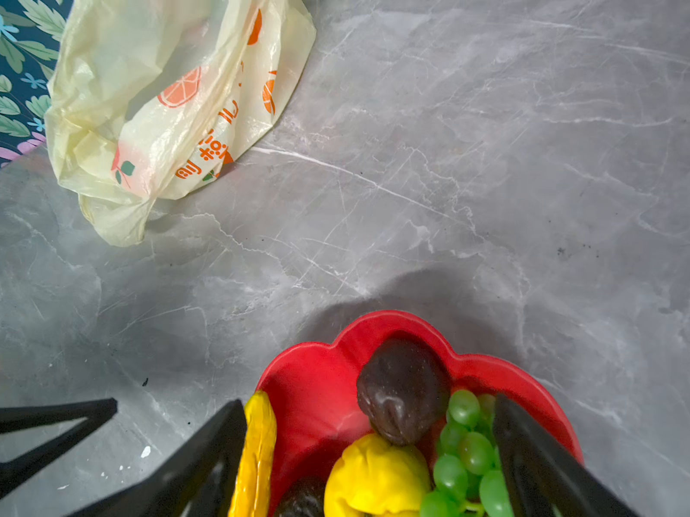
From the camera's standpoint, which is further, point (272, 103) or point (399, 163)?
point (272, 103)

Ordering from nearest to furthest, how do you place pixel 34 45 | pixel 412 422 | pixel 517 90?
pixel 412 422, pixel 517 90, pixel 34 45

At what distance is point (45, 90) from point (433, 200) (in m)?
0.693

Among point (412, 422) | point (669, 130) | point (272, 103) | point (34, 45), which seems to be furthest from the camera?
point (34, 45)

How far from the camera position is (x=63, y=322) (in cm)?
43.2

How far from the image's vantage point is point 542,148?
0.234 metres

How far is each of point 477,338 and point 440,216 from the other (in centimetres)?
10.1

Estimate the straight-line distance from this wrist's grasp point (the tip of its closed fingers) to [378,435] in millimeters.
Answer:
117

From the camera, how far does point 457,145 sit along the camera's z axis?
26.4 cm

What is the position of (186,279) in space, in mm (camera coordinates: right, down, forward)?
(-188, 23, 358)

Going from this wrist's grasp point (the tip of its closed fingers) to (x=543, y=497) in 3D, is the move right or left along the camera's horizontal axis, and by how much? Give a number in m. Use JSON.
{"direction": "right", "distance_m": 0.046}

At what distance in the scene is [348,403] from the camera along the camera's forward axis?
243mm

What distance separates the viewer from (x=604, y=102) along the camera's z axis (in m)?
0.224

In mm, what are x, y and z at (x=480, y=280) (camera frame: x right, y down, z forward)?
(110, 17, 230)

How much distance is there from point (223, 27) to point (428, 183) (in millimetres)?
230

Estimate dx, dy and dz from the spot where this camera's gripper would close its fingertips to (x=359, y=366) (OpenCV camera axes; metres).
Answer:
(0.006, 0.031, 0.134)

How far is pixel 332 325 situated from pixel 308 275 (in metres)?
0.054

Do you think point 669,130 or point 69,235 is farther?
point 69,235

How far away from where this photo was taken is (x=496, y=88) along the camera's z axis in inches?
10.31

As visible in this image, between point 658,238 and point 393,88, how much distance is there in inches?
10.18

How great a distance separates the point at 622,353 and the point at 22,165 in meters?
0.944

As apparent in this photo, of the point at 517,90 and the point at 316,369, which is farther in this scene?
the point at 517,90

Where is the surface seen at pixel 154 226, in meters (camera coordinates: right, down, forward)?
(-0.254, -0.041, 0.404)

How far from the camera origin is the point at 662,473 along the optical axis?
16.6 cm

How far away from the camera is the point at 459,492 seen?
0.502 feet

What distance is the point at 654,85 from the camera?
0.697 feet

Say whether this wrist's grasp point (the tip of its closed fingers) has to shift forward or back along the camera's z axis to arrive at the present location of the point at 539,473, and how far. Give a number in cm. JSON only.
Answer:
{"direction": "back", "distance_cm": 2.2}
